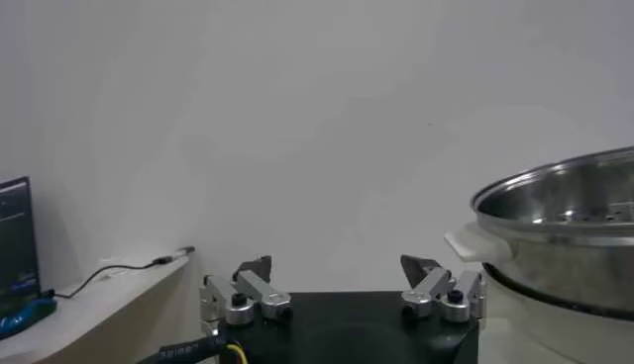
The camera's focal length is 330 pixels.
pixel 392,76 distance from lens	62.9 cm
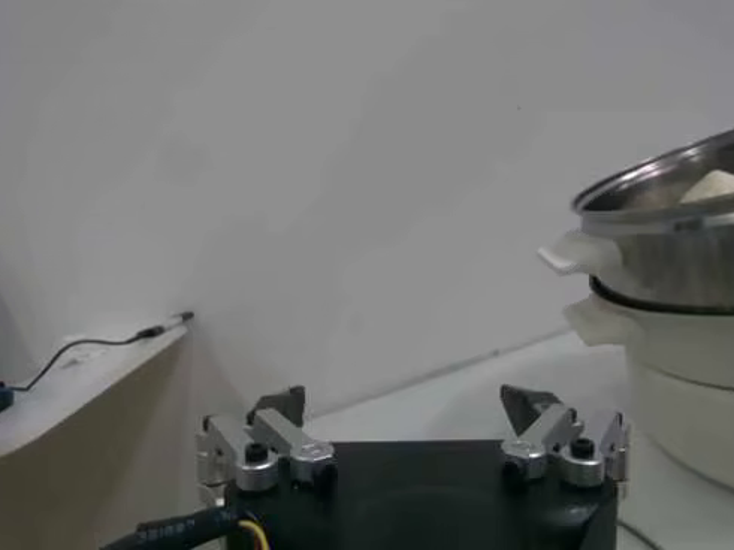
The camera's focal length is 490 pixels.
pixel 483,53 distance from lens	64.7 cm
